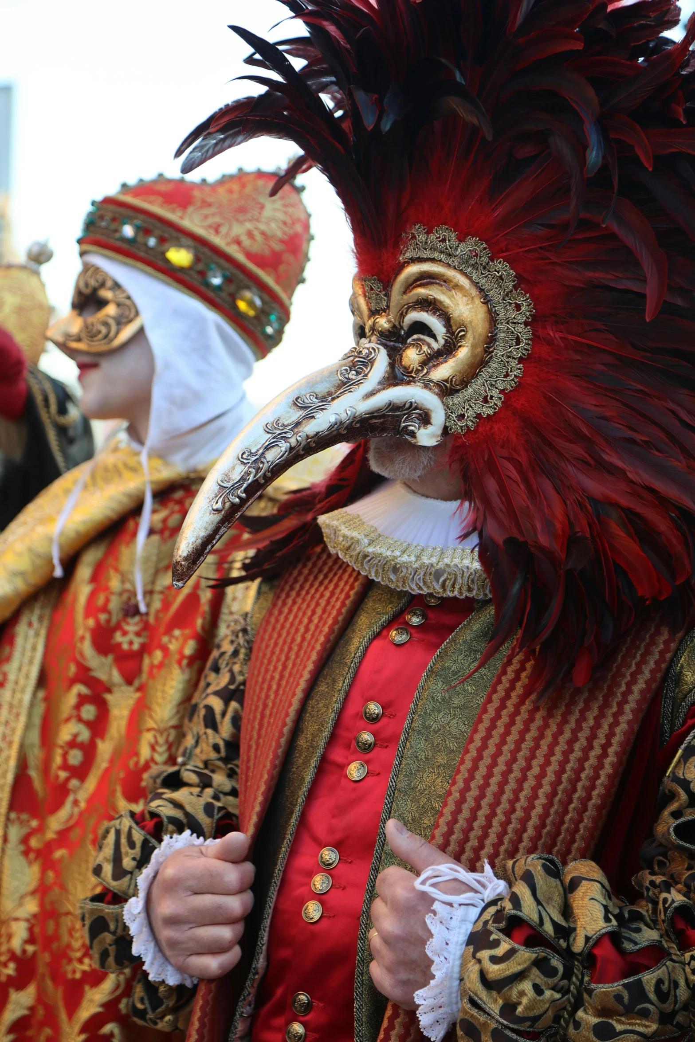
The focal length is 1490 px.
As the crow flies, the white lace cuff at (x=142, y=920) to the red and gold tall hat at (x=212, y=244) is 77.2 cm.
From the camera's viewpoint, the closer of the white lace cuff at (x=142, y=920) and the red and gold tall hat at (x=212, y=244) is the white lace cuff.
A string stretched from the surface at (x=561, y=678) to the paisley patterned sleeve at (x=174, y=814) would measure 32.6 cm.
